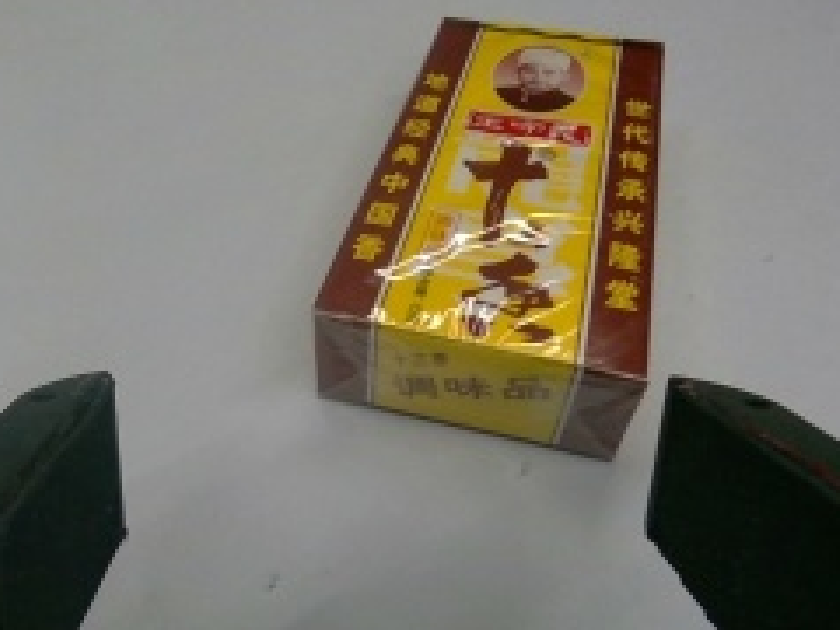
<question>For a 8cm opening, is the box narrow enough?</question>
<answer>yes</answer>
